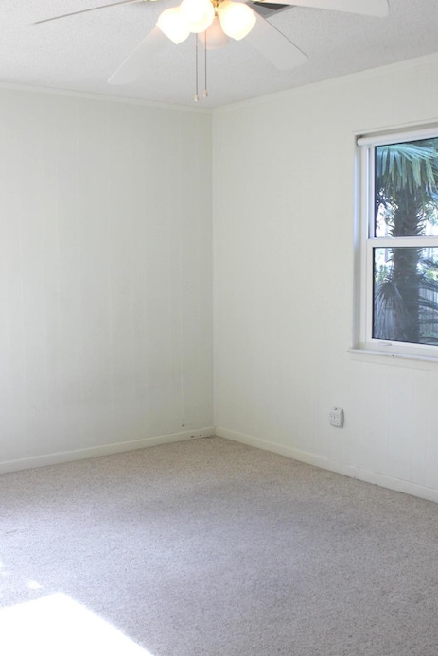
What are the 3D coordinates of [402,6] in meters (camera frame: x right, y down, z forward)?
(0.75, -1.31, 3.09)

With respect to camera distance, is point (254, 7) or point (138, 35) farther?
point (138, 35)

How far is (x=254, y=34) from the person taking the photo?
2.57 m

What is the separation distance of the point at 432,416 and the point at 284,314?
4.19 feet

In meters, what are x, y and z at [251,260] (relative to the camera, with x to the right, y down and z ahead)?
(0.22, -0.46, 5.14)

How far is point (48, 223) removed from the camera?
4.71m

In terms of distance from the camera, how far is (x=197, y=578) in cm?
312

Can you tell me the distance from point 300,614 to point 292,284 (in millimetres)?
2445

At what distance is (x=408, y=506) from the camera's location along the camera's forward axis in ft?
12.9

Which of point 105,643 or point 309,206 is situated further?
point 309,206

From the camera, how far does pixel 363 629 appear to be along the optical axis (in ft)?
8.77

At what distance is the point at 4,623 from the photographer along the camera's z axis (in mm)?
2764

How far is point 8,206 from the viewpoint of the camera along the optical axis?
14.9 ft

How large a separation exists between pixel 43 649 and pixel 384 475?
230 centimetres

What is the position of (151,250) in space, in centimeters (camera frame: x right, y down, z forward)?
(-45, -52, 515)

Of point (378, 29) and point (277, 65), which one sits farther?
point (378, 29)

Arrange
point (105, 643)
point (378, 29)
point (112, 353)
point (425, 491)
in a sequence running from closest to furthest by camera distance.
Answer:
point (105, 643) < point (378, 29) < point (425, 491) < point (112, 353)

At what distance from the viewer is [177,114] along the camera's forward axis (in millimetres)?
5193

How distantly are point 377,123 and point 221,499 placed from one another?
2235 mm

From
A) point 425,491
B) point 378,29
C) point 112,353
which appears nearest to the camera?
point 378,29

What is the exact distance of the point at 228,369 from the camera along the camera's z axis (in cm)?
539

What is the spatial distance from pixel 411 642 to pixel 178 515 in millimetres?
1555

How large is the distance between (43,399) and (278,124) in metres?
2.28
